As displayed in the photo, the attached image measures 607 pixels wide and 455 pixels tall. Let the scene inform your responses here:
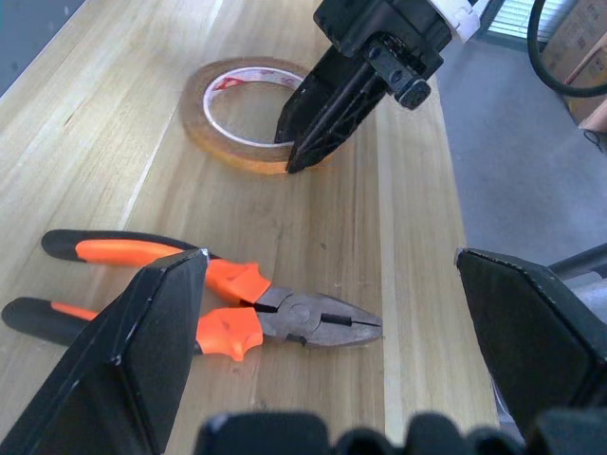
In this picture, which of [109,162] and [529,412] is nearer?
[529,412]

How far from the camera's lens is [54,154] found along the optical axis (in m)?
0.209

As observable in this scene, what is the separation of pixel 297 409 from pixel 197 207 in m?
0.115

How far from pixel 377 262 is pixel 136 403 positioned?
15.8cm

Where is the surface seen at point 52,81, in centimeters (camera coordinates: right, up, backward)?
(-16.2, 9.6, -23.9)

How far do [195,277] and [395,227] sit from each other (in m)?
0.148

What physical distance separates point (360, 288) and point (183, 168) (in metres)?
0.122

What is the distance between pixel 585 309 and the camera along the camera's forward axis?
6.7 cm

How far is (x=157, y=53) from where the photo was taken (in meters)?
0.271

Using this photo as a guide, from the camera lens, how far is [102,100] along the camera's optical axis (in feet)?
0.779

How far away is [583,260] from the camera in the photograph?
1.865ft

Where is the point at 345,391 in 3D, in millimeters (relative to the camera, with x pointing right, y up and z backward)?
(19, -72, -165)

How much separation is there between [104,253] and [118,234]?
0.034 feet

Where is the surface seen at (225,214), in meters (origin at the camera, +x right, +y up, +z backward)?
(-0.043, 0.008, -0.205)

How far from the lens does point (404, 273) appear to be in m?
0.204

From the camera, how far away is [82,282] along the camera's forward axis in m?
0.172

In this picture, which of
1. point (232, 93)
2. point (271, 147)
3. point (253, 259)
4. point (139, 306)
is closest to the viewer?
point (139, 306)

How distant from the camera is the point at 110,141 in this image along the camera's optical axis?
0.722 ft

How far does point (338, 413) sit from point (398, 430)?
0.028m

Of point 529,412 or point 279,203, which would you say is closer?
point 529,412

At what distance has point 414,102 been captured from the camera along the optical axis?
0.616 feet

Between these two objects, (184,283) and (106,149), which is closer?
(184,283)

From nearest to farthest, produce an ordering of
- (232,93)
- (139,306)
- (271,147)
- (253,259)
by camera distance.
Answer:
(139,306) < (253,259) < (271,147) < (232,93)
